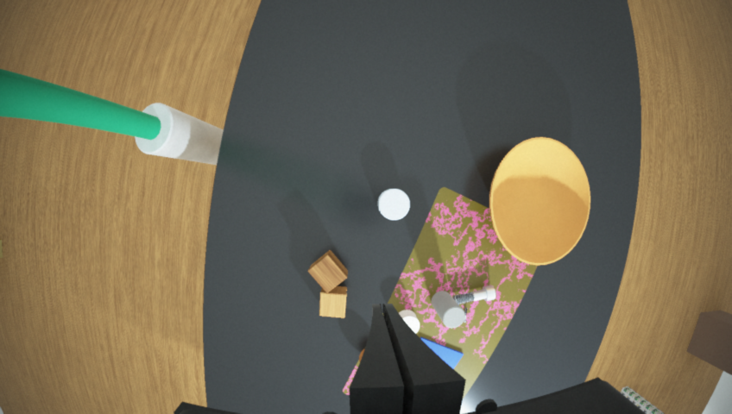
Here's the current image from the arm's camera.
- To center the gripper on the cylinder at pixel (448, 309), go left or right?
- Right
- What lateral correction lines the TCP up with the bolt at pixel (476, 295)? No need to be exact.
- 0.17 m right
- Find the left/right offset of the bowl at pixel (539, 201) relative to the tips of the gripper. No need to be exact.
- 0.29 m right
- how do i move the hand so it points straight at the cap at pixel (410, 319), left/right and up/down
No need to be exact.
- 0.07 m right; 0.14 m down
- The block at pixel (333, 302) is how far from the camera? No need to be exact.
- 0.42 m
